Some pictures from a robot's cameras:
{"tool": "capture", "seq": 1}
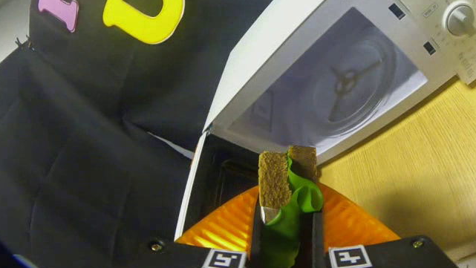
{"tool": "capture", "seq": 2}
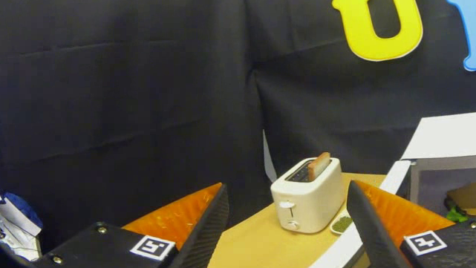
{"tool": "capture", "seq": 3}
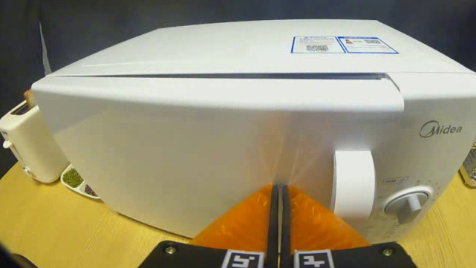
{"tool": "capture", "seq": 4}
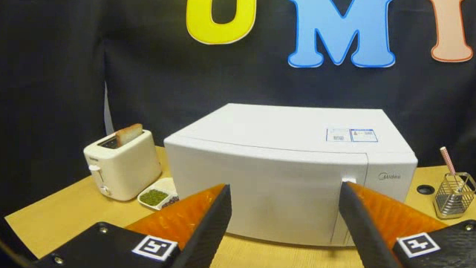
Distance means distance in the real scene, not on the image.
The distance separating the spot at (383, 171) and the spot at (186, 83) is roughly 76.5 centimetres.
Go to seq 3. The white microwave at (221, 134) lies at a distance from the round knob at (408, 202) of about 14.5 centimetres.
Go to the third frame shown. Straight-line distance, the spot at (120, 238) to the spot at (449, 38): 82.7 centimetres.
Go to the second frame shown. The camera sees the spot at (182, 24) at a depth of 85.6 centimetres.
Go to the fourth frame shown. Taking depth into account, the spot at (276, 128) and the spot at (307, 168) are 12.3 centimetres apart.
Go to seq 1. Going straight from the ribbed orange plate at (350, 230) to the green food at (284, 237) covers 2.9 centimetres.
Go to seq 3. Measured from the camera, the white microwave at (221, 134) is 13.6 centimetres away.
